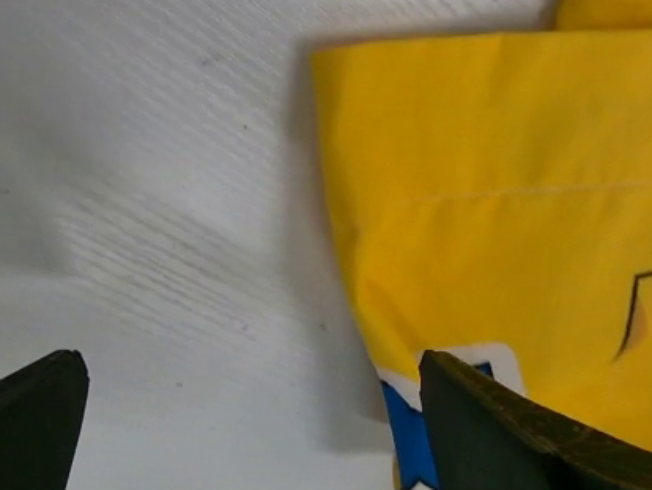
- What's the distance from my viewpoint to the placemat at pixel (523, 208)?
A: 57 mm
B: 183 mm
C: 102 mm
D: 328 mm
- B: 183 mm
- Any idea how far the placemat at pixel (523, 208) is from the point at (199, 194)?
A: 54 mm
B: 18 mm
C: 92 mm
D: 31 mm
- C: 92 mm
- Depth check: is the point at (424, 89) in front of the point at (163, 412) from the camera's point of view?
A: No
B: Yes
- B: Yes
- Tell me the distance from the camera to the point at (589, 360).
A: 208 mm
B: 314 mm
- A: 208 mm
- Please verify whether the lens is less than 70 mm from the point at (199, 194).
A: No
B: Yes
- A: No
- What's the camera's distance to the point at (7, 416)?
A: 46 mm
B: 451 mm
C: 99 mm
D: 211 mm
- C: 99 mm
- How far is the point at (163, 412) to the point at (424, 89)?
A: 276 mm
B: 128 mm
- B: 128 mm
